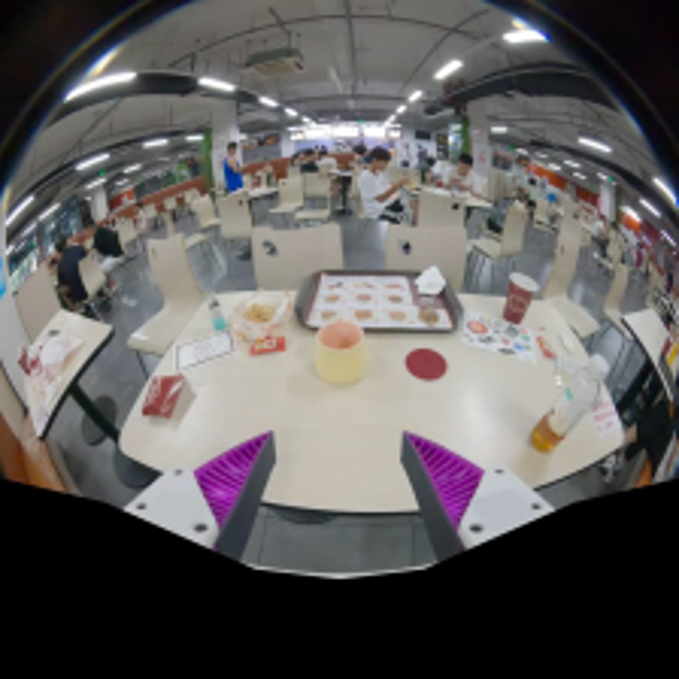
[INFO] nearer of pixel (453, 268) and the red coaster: red coaster
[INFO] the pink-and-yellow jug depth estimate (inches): 17.6
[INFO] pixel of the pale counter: (334, 425)
